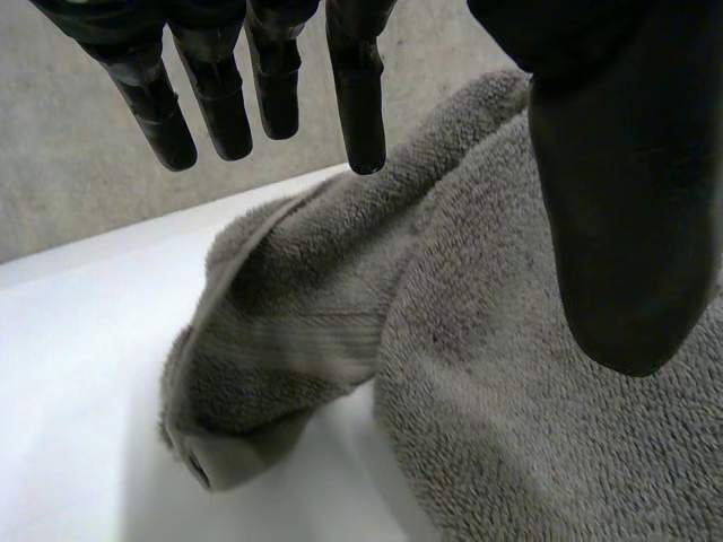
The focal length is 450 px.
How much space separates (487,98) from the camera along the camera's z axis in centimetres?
20.8

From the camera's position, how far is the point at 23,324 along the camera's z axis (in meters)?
0.434

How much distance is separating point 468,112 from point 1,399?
38.1cm

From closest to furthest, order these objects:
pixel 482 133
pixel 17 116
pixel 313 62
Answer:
pixel 482 133 → pixel 17 116 → pixel 313 62

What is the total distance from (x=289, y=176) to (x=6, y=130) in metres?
0.376

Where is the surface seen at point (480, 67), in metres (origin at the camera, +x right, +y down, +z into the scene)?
(0.218, -0.385, 0.816)

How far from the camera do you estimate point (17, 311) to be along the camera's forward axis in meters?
0.462

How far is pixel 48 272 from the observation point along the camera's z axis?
0.544 m

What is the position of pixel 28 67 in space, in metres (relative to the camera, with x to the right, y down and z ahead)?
(-0.417, -0.260, 0.550)

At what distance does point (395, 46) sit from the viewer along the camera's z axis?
0.737 meters

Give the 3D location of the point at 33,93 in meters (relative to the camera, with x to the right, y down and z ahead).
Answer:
(-0.419, -0.231, 0.559)

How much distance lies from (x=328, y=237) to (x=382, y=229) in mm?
27

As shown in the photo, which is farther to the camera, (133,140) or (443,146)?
(133,140)

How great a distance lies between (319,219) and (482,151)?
0.274 ft

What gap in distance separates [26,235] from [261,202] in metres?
0.322

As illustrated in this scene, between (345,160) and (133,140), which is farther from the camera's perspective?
(345,160)

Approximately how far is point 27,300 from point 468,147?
50.5 centimetres

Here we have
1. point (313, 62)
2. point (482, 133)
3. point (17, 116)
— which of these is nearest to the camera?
point (482, 133)

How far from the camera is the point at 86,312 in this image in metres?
0.435

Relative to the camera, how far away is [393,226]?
8.69 inches

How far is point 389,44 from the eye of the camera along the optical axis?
0.731m

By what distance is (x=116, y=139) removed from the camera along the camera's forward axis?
613 millimetres
